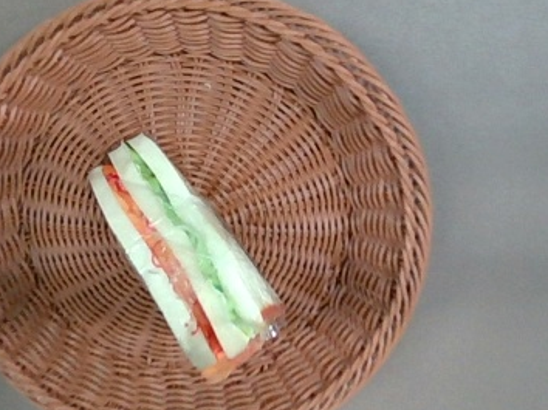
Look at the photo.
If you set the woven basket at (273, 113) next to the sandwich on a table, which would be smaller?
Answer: the sandwich
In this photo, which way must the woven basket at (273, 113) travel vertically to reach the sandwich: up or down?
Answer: down
